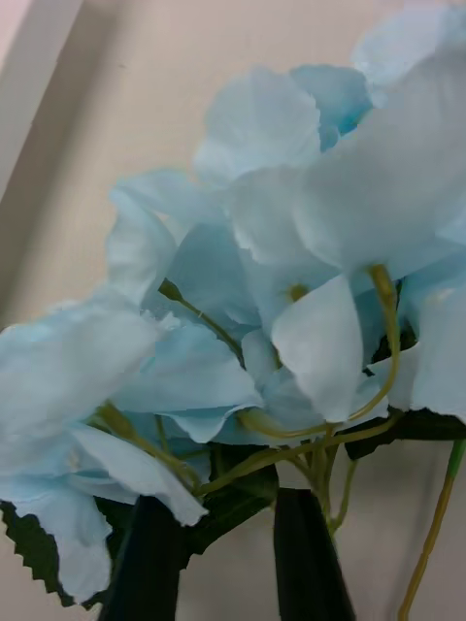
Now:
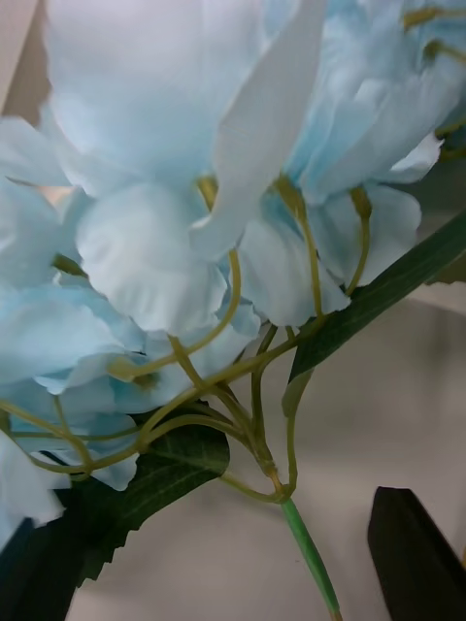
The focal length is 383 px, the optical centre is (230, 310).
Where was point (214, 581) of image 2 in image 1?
[212, 597]
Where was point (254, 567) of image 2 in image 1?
[252, 584]
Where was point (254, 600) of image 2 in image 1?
[251, 615]
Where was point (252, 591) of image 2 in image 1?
[249, 607]
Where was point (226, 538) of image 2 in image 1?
[227, 556]
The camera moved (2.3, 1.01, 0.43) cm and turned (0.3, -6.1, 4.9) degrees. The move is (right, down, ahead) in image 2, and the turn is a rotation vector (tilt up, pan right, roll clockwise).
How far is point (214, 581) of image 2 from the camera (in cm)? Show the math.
Same point in image 1: (212, 597)
Lens distortion: too large to triangulate
Depth by eye ≈ 13.2 cm
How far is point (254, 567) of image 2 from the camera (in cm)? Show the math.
Same point in image 1: (252, 584)
Lens distortion: small
Without the rotation = (252, 584) rotated by (-0.3, 6.1, -4.9) degrees = (317, 587)
Parallax in x = 317 − 254 = 63 px
Pixels from centre = 317 − 230 = 87 px
Depth = (focal length × move right − pixels from centre × move ahead) ÷ parallax = (383 × 2.3 − 87 × 0.43) ÷ 63 = (880.9 − 37.41) ÷ 63 = 843.49 ÷ 63 = 13.4 cm
